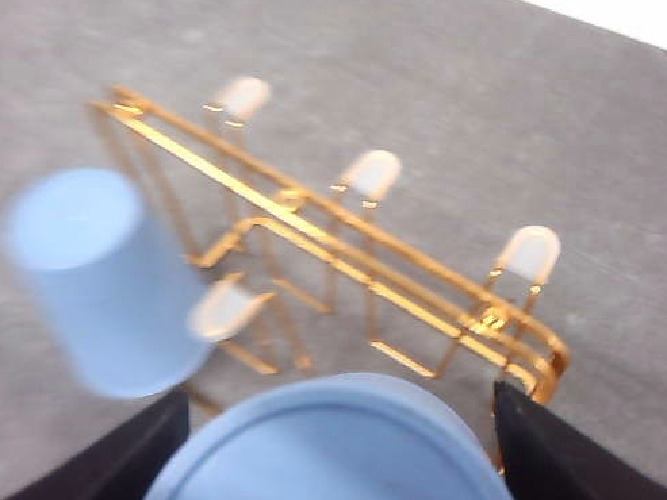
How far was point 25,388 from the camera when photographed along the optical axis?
38.2 cm

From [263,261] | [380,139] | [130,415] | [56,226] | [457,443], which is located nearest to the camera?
[457,443]

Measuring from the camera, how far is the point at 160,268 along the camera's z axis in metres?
0.298

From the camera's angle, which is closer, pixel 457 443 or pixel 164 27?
pixel 457 443

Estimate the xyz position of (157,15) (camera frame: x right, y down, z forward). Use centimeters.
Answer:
(-16.4, -21.9, 58.0)

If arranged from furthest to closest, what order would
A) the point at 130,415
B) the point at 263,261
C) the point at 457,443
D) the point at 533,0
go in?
the point at 533,0 → the point at 263,261 → the point at 130,415 → the point at 457,443

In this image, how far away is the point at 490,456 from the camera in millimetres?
344

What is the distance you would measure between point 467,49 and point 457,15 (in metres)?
0.046

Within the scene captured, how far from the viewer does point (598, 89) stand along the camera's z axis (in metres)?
0.498

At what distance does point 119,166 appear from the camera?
47.9 centimetres

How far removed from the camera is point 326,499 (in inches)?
3.12

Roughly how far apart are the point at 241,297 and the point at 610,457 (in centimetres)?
17.1

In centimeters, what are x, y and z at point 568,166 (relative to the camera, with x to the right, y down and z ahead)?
(17.5, -6.2, 45.7)

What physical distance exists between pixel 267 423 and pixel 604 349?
1.131 ft

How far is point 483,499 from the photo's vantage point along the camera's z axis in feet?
0.253

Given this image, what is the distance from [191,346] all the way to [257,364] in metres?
0.060

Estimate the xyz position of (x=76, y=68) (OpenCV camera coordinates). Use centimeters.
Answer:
(-22.6, -16.0, 54.5)

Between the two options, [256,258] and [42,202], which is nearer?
[42,202]

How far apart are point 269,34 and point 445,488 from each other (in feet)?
1.751

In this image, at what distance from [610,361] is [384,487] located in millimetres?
338

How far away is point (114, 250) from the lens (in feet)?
0.888

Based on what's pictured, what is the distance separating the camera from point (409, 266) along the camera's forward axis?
41.6 centimetres

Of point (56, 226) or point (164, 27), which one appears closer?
point (56, 226)
